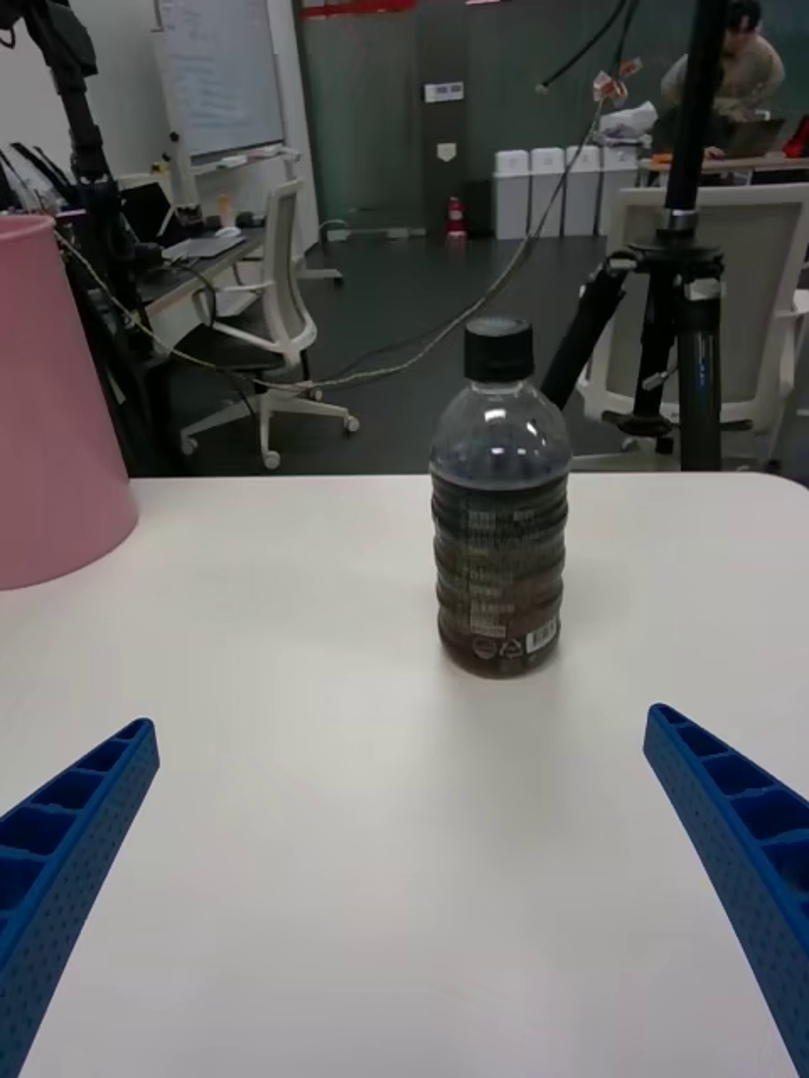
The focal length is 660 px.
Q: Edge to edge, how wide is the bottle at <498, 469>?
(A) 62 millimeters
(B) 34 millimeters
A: A
